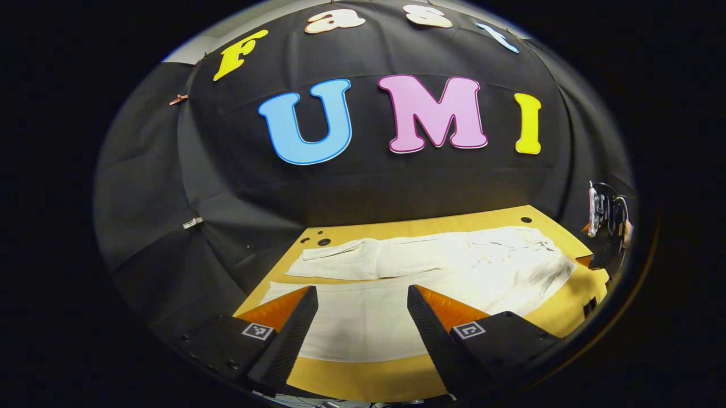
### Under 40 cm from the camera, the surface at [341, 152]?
No

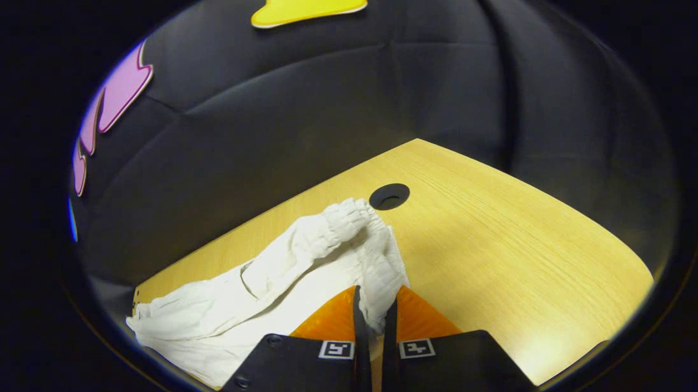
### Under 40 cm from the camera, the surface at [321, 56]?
Yes

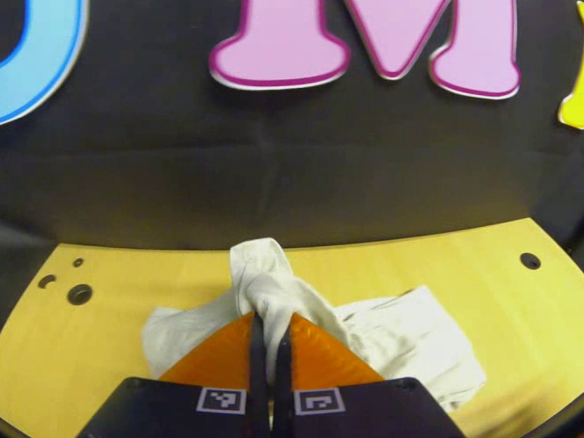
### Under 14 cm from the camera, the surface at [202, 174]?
No

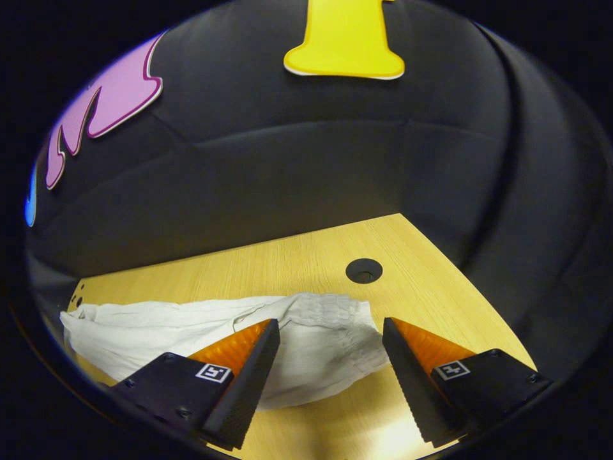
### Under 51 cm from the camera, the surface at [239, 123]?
Yes

